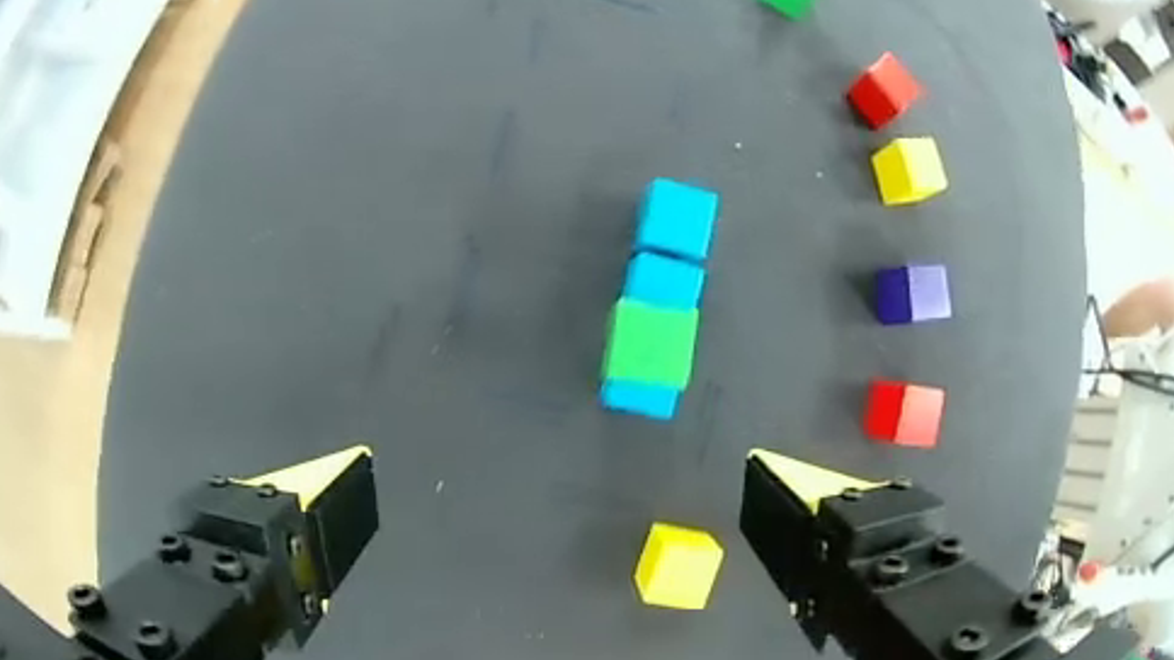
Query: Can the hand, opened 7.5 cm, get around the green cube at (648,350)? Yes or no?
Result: yes
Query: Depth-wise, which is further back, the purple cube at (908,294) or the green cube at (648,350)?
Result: purple cube
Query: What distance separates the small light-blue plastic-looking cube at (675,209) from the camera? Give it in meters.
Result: 0.221
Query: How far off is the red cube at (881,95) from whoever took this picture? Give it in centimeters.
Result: 23.8
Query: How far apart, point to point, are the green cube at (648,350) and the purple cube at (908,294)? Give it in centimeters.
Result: 15.1
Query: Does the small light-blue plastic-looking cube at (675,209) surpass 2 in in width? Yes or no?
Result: no
